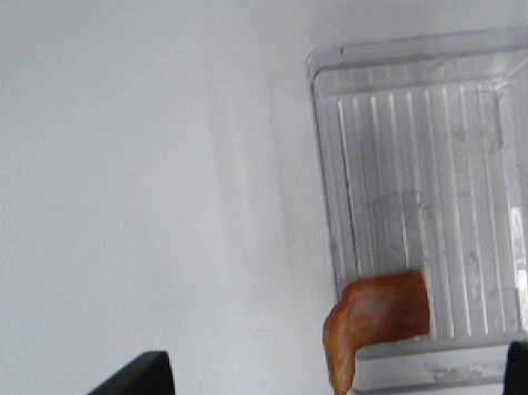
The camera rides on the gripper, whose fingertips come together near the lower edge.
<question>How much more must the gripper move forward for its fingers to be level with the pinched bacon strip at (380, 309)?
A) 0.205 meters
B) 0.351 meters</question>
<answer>A</answer>
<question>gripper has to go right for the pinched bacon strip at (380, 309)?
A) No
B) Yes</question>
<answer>B</answer>
